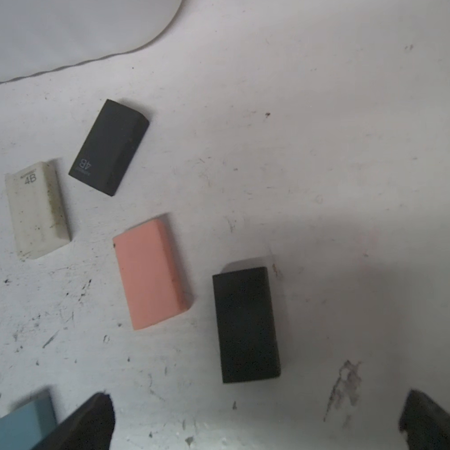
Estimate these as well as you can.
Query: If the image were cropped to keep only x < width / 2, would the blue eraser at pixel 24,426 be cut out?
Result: no
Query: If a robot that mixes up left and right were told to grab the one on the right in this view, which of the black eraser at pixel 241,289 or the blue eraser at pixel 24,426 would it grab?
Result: the blue eraser
